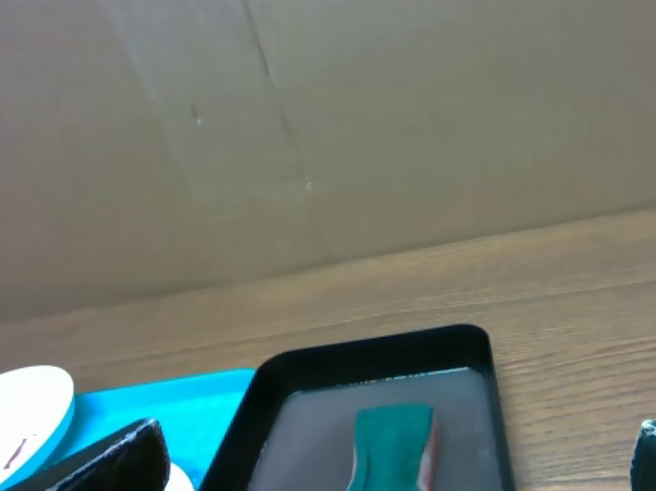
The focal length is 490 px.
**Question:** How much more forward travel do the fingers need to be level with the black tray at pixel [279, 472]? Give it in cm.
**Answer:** 17.7 centimeters.

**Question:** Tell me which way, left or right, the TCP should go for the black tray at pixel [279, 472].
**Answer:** Left.

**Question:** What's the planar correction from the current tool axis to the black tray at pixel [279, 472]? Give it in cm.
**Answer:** Left by 8.4 centimeters and down by 20.1 centimeters.

